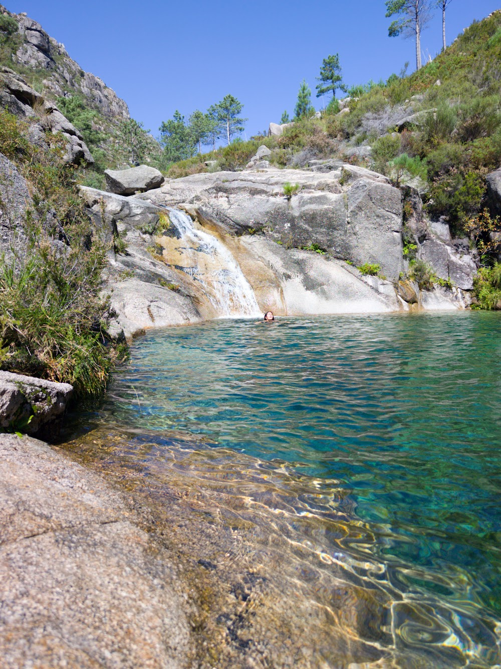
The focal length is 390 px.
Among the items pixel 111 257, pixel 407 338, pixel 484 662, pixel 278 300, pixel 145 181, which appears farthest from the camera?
pixel 145 181

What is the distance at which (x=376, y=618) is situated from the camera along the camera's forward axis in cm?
207

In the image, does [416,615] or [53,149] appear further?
[53,149]

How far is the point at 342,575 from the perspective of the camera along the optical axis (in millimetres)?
2359

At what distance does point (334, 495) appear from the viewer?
320cm

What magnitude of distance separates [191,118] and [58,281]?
65834mm

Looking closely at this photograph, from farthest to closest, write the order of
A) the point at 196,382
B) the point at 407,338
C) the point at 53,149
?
the point at 53,149 → the point at 407,338 → the point at 196,382

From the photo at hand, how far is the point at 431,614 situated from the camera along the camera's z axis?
6.89ft

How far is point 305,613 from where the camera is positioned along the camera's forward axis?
6.58 ft

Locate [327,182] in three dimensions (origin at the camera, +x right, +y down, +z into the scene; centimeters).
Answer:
(378, -741, 1912)

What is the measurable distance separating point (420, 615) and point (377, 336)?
8.62 m

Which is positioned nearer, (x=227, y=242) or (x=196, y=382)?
(x=196, y=382)

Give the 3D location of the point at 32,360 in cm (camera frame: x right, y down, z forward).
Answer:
(-242, 28, 436)

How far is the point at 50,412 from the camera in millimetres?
3936

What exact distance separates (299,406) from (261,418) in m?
0.62

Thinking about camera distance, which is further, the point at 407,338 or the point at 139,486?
the point at 407,338

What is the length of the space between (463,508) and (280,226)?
16.9 metres

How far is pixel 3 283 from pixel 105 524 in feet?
10.7

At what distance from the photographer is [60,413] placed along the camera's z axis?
4164 millimetres

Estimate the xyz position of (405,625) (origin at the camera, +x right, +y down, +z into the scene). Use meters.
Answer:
(0.80, 1.51, 2.04)

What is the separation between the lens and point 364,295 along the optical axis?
1694 centimetres

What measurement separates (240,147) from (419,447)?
28.8 m

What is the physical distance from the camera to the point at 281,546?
2.58 m
